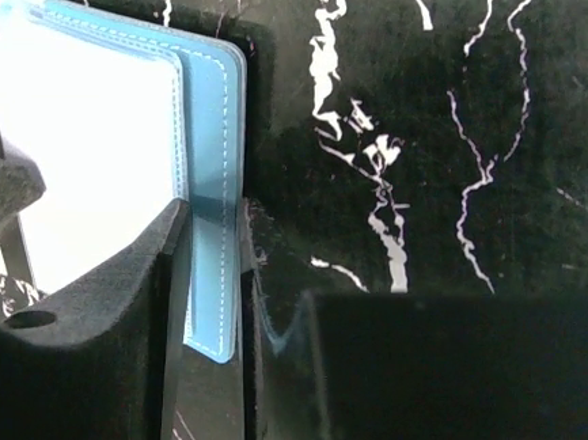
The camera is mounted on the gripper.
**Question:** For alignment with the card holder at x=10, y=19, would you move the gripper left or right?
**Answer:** Easy: left.

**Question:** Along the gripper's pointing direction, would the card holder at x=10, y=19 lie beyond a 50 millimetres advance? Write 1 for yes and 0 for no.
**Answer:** 0

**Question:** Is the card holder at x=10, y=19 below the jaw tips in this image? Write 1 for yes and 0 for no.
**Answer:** 0.

